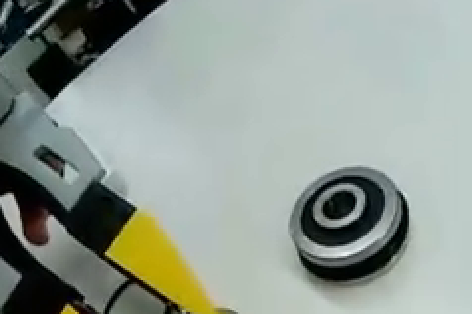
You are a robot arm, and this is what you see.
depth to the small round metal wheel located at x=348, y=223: 139 millimetres
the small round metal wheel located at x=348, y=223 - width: 42 millimetres
